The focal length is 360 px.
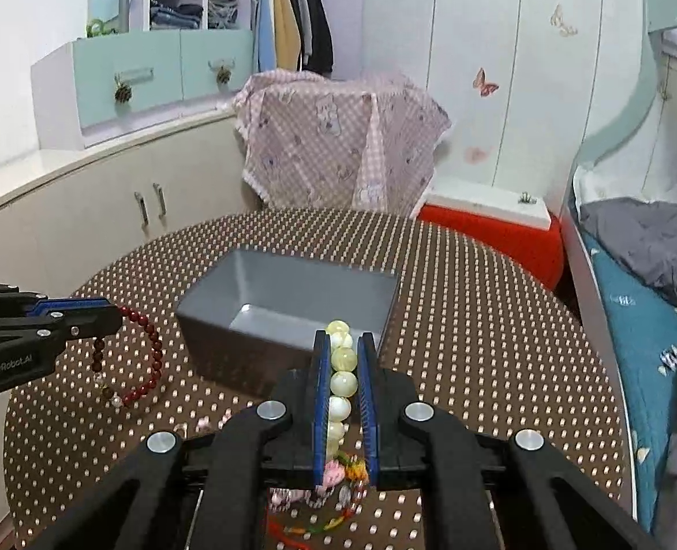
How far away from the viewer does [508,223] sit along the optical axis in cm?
132.9

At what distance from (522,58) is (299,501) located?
171.6 centimetres

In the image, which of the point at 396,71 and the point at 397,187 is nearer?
the point at 397,187

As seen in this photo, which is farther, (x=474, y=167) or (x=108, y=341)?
(x=474, y=167)

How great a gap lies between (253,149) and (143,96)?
429 millimetres

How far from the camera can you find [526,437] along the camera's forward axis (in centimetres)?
6.5

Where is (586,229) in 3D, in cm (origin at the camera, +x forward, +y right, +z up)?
(113.0, 96.0, 16.0)

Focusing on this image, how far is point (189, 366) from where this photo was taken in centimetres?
26.8

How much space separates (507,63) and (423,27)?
415 millimetres

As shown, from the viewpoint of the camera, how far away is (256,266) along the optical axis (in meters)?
0.300

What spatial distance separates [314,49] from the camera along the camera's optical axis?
1.330 m

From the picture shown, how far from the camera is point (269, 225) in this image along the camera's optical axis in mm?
476

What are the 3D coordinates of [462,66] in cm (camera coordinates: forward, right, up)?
(134.7, 56.5, 93.7)

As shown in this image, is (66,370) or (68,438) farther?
(66,370)

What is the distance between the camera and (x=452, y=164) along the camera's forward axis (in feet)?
5.286

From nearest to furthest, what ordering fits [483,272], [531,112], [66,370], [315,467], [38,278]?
[315,467]
[66,370]
[483,272]
[38,278]
[531,112]

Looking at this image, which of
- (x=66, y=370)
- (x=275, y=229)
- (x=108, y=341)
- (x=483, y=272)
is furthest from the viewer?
(x=275, y=229)

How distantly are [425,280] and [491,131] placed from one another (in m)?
1.410

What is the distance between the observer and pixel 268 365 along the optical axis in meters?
0.220

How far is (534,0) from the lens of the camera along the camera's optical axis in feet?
3.372

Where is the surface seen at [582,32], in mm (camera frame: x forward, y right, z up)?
(1005, 1076, 1043)

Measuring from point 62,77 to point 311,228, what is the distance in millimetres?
823

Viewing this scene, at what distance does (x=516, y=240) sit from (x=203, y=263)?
4.245 ft
